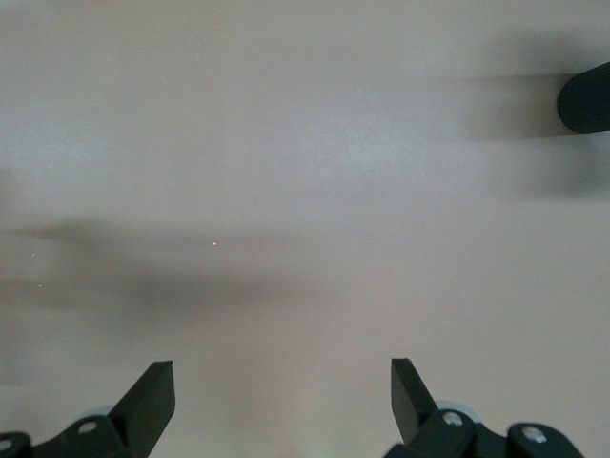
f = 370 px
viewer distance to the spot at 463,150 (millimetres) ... 602
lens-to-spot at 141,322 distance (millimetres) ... 644
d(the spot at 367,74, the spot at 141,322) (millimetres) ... 567
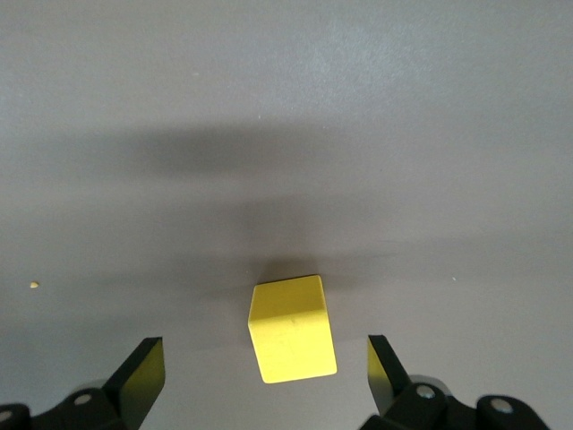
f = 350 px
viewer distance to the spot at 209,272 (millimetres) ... 256
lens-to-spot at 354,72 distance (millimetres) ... 213
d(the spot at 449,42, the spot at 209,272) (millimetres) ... 220
